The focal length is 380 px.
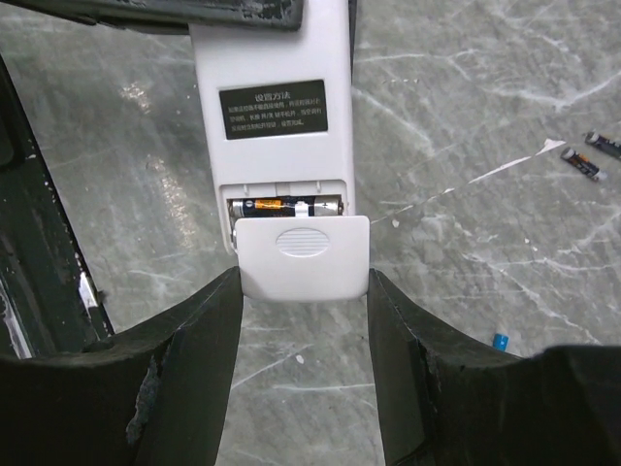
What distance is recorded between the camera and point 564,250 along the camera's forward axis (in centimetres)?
34.4

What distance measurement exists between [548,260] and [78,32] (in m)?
0.456

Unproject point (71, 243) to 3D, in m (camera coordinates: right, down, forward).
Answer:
(-0.205, 0.010, 0.314)

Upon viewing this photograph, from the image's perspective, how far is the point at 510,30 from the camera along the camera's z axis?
1.132 ft

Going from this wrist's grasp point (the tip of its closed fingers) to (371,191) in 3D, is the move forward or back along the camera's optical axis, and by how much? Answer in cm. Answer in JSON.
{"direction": "forward", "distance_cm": 18.4}

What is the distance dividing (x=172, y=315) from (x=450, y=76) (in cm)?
33.1

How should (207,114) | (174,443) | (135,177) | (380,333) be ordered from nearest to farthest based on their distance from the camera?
(174,443), (380,333), (207,114), (135,177)

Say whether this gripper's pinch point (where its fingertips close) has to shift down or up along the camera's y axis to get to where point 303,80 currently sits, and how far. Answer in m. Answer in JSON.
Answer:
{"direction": "up", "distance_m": 0.069}

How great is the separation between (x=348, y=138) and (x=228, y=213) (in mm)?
55

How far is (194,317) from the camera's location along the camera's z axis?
0.094 m

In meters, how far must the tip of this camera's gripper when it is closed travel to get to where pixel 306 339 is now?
0.192

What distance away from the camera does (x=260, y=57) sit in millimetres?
127

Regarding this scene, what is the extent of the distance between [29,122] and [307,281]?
1.021 ft

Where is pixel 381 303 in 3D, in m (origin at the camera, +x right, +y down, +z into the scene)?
(0.018, 0.021, 0.110)

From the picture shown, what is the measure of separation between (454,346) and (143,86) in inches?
13.21

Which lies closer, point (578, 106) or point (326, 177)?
point (326, 177)

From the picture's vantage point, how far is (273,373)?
0.324m

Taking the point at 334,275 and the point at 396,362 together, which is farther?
the point at 334,275

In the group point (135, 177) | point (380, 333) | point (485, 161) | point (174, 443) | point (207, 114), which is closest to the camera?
point (174, 443)

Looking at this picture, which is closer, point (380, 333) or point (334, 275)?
point (380, 333)

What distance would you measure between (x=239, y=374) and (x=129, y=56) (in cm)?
28.5

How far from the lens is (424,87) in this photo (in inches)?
13.32

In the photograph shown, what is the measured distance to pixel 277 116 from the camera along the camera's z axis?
0.133m

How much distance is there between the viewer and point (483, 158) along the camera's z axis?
13.41 inches

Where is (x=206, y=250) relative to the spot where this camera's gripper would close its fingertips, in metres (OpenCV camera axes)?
(-0.089, -0.002, 0.173)

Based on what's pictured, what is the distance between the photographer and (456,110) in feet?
1.115

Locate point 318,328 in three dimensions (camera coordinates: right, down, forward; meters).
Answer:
(0.001, 0.084, 0.327)
